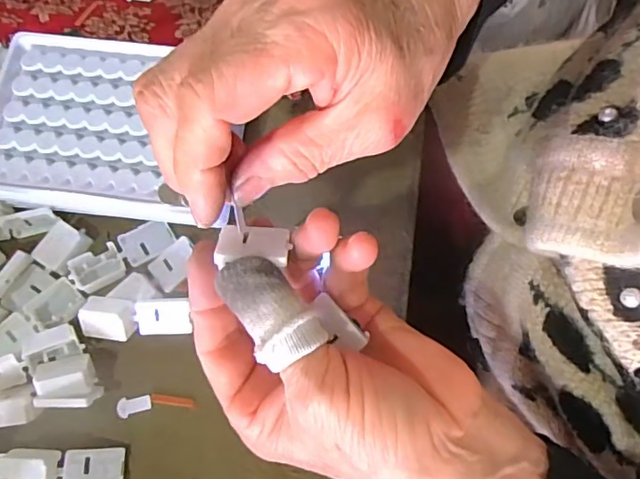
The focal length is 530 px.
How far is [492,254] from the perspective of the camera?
30.8 centimetres

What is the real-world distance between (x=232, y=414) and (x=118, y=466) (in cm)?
9.0

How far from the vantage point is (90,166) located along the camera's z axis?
10.64 inches

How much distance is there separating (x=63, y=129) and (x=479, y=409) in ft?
0.796

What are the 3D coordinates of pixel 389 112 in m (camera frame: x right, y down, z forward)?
(0.024, -0.043, 0.178)

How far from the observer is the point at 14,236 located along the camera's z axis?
0.292 m

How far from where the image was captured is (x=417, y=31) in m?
0.180

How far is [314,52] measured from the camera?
0.497ft

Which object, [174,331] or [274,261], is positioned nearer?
[274,261]

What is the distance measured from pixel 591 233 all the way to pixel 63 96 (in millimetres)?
266

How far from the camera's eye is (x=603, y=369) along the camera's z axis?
10.39 inches

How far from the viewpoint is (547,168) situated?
23.1 cm

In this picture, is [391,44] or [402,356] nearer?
[391,44]

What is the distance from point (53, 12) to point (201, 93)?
0.234 metres

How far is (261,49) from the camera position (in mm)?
150

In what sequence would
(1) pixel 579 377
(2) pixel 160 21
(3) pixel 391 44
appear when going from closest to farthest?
(3) pixel 391 44 < (1) pixel 579 377 < (2) pixel 160 21

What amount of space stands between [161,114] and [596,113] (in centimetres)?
18.5

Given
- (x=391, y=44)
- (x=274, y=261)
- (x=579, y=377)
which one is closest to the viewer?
(x=391, y=44)

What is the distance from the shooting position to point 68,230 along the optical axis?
28.3 centimetres

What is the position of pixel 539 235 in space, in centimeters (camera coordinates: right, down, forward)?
(9.3, -0.2, 22.4)

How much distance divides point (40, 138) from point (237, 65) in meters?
0.177

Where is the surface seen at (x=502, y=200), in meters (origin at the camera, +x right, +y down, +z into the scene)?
(0.108, -0.023, 0.312)

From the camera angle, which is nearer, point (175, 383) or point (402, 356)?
point (402, 356)
